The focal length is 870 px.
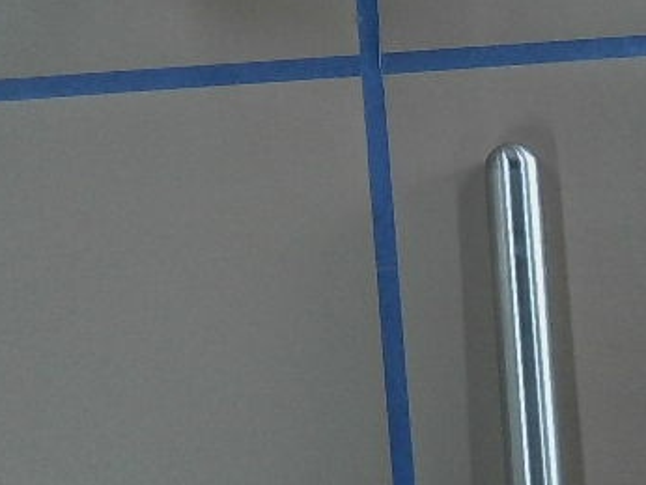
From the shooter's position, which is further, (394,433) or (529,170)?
(394,433)

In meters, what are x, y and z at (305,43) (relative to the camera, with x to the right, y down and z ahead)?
(-0.008, -0.090, 0.390)

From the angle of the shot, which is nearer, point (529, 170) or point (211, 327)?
point (529, 170)

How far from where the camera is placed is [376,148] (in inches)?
15.35

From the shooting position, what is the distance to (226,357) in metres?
0.40

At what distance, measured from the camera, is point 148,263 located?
398 mm

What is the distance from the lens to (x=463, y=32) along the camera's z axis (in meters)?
0.39

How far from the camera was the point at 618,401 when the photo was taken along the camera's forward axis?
1.271 ft

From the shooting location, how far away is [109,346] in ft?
1.31

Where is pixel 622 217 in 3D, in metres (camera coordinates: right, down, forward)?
(0.136, -0.011, 0.384)

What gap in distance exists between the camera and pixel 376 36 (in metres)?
0.39

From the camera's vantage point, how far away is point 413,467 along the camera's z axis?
39.4 centimetres

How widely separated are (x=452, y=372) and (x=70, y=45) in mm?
225

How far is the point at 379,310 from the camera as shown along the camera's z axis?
393 mm

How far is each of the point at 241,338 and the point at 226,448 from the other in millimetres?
49

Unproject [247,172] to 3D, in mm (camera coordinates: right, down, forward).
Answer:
(-33, -32, 394)

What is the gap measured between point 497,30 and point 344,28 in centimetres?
7.0

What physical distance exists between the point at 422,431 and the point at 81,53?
0.747 ft

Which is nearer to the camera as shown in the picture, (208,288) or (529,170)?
(529,170)

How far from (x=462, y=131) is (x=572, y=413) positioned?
13.7cm

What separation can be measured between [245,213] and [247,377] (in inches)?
2.87
